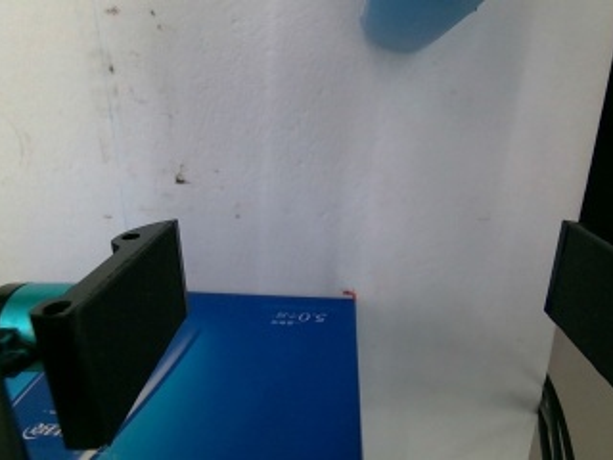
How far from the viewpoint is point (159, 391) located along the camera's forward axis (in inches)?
7.91

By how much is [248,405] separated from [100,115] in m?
0.20

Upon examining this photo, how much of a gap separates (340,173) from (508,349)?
0.18m

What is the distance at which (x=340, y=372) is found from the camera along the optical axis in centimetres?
21.1

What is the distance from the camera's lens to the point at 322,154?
26.0 centimetres

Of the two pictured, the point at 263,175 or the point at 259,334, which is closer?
the point at 259,334

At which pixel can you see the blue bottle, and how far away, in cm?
[416, 22], 23.2 cm

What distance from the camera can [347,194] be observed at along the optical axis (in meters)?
0.27

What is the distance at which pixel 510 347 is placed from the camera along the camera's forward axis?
0.29m

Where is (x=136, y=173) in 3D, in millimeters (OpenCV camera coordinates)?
(-109, -36, 274)

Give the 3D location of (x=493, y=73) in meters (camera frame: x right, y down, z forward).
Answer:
(0.109, -0.091, 0.237)

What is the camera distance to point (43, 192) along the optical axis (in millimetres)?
284

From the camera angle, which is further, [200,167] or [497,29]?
[200,167]

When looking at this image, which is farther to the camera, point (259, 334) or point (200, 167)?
point (200, 167)

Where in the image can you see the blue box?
(251, 384)

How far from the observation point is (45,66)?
0.848 feet

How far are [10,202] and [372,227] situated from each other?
0.24 m

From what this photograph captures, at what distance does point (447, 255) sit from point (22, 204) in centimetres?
28.7

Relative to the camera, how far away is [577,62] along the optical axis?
0.757 feet
